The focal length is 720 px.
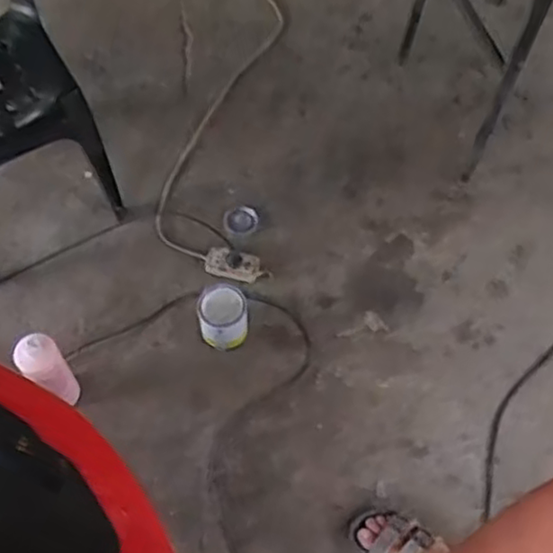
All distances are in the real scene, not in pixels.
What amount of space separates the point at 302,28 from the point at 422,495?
4.221 feet

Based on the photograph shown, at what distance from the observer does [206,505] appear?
136.2 cm

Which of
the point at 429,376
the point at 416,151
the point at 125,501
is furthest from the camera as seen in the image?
the point at 416,151

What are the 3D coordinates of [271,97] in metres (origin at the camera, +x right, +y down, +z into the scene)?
(-0.015, -0.430, 1.773)

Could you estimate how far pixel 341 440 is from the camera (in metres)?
1.439

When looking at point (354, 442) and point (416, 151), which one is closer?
point (354, 442)

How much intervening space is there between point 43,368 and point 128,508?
2.224 feet

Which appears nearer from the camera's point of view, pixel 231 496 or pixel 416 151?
pixel 231 496

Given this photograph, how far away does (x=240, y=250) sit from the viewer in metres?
1.587

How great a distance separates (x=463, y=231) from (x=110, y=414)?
88.5 cm

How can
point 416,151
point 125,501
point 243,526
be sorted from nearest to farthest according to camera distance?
point 125,501 → point 243,526 → point 416,151

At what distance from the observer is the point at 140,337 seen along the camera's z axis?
1502mm

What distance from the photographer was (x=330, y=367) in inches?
59.60

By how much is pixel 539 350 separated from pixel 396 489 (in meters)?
0.431

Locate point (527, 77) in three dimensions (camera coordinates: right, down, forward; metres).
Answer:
(0.621, -0.492, 1.879)

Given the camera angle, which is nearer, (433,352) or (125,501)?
(125,501)

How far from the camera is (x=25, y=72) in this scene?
1397 mm

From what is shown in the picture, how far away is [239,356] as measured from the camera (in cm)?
150.2

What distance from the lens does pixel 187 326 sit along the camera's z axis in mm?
1515

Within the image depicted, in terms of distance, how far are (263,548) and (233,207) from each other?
0.788 m

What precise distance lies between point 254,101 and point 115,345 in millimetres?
686

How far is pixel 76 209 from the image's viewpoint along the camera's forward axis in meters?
1.645

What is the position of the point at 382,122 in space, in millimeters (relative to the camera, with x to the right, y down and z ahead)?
(238, -346, 1678)
